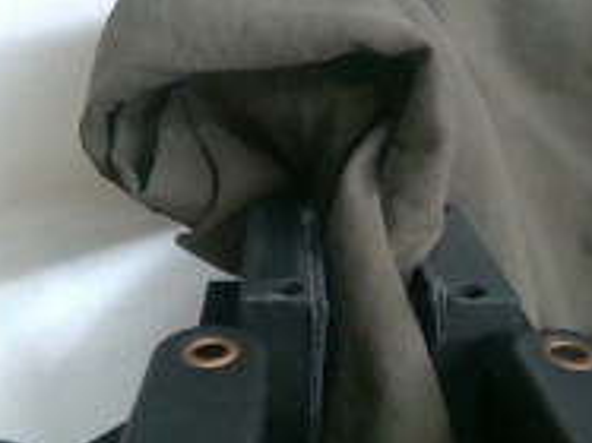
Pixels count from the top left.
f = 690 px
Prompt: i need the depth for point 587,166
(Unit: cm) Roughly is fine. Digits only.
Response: 19

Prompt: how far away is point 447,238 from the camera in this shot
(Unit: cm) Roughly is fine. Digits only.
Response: 10

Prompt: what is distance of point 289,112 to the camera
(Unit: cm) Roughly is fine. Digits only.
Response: 10

